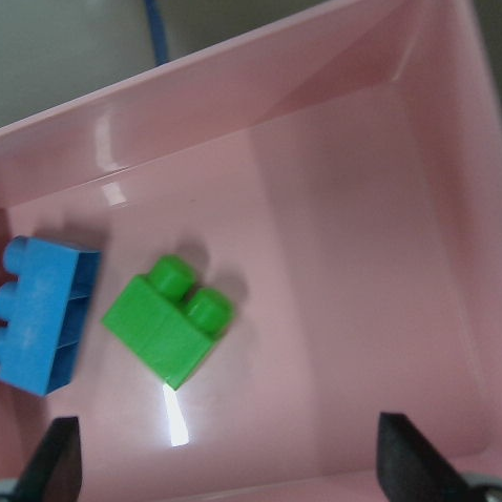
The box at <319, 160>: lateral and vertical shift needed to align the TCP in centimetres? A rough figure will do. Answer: right by 7 centimeters / up by 10 centimeters
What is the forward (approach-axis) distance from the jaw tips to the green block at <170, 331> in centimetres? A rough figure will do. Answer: 13 centimeters
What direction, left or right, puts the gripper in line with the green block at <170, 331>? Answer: left
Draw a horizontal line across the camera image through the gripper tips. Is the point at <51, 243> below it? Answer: no
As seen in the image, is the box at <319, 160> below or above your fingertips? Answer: above
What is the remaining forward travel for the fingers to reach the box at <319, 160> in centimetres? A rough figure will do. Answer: 15 centimeters
